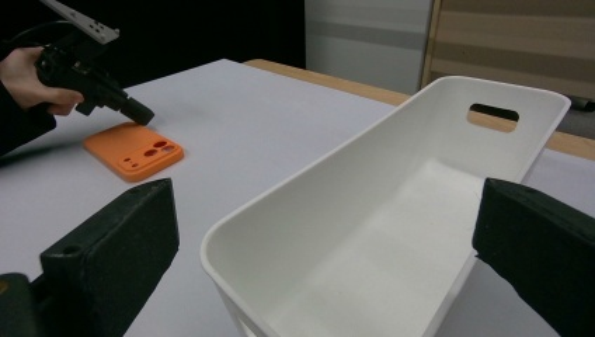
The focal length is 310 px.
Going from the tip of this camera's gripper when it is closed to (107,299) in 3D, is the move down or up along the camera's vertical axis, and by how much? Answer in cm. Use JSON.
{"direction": "down", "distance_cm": 1.8}

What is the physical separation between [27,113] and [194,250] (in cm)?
31.4

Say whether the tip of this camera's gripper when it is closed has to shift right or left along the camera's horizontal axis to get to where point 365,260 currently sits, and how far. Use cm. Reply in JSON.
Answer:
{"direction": "right", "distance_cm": 4.4}

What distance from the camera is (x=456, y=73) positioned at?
4.413 feet

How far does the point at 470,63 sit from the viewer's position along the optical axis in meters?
1.288

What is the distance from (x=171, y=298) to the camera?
218 millimetres

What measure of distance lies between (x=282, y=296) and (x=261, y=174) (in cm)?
15.9

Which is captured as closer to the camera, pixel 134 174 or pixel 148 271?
pixel 148 271

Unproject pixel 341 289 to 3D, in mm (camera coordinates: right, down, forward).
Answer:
(32, 84, 211)

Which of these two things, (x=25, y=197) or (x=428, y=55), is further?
(x=428, y=55)

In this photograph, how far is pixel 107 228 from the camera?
0.203ft

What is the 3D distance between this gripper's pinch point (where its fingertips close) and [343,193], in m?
0.106

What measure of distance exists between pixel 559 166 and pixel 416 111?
0.184 meters

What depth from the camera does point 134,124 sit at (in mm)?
442

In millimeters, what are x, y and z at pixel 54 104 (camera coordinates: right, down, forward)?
(-314, -84, 392)

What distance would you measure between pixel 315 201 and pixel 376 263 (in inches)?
3.06

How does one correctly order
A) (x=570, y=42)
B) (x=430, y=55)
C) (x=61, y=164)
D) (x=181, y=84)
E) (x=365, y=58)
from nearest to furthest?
(x=61, y=164) < (x=181, y=84) < (x=570, y=42) < (x=430, y=55) < (x=365, y=58)

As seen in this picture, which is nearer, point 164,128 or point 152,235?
point 152,235

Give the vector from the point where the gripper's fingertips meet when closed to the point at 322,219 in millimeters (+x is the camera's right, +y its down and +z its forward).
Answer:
(9, 26, 96)

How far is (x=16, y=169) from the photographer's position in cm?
38.0

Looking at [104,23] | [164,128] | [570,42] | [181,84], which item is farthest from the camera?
[570,42]

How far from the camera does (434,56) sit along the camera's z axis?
4.536 ft

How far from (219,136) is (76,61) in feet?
0.640

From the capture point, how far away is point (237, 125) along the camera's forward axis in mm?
439

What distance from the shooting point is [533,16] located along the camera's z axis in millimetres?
1081

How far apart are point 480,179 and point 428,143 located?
60 millimetres

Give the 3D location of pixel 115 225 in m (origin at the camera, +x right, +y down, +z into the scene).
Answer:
(-0.038, 0.012, 0.063)
